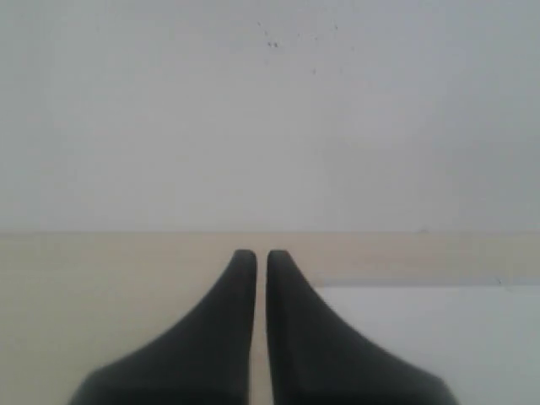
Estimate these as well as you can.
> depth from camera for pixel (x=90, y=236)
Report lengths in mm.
660mm
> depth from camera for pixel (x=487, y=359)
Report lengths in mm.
433mm
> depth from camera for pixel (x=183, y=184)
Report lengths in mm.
653mm
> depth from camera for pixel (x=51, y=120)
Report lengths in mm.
608mm
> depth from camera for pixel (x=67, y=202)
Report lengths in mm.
649mm
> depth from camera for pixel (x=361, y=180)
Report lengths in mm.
674mm
